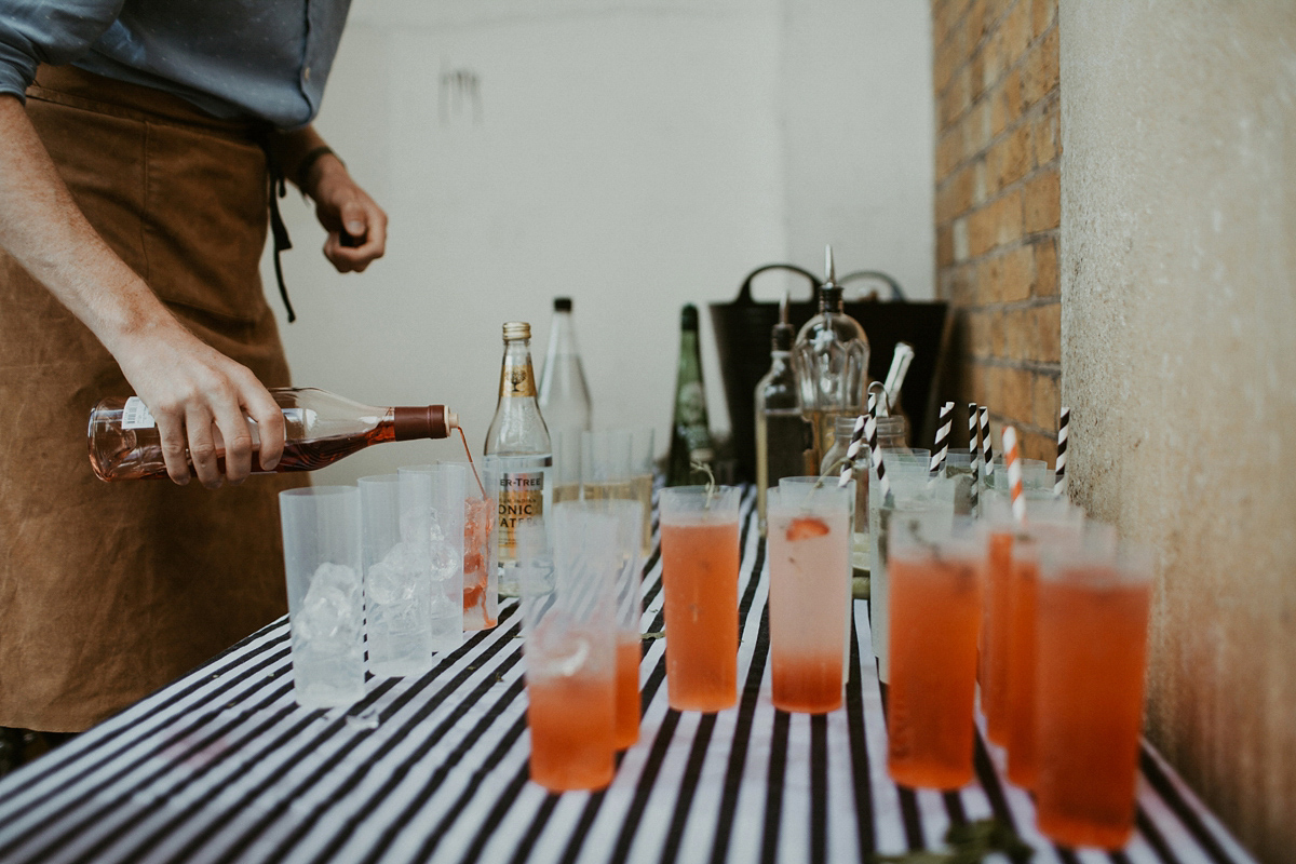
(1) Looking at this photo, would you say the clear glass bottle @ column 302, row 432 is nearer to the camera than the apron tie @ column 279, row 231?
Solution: Yes.
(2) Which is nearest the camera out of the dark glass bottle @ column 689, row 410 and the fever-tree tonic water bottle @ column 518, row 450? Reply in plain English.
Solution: The fever-tree tonic water bottle, it seems.
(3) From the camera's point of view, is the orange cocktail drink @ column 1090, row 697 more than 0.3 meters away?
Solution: Yes.
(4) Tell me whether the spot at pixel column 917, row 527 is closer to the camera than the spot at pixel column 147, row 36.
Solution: Yes.
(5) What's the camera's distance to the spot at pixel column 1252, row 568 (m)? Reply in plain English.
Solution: Somewhere near 0.657 meters.
